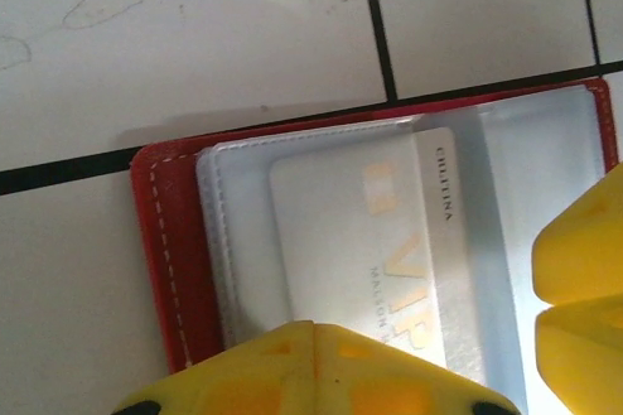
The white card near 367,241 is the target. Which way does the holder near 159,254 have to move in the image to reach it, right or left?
right
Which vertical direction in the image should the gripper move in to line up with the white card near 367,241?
up
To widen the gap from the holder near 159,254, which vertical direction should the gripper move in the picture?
down
